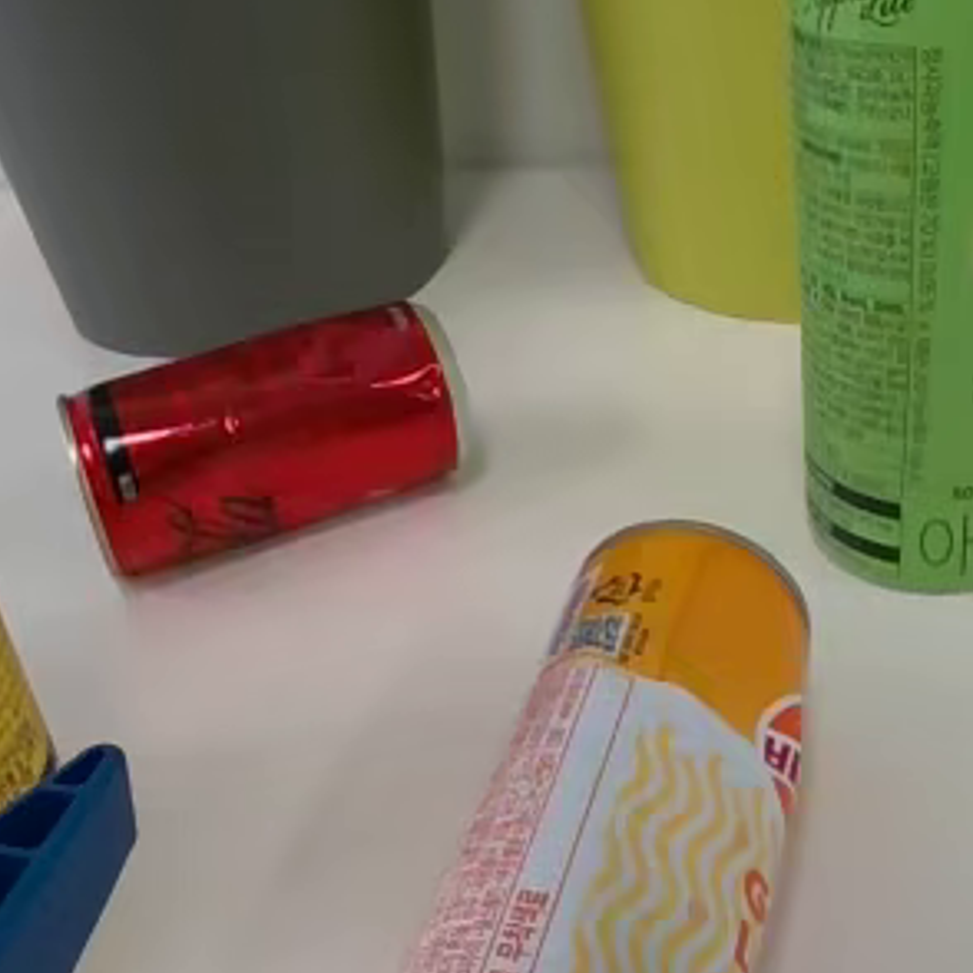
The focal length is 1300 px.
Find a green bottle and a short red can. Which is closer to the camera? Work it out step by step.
Green bottle: pixel (944, 4), depth ≈ 25.0 cm
Short red can: pixel (302, 425), depth ≈ 34.9 cm
Comparison: 25.0 < 34.9
Closer: green bottle
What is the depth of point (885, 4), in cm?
25.3
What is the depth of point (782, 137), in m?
0.418
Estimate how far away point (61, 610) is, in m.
0.352
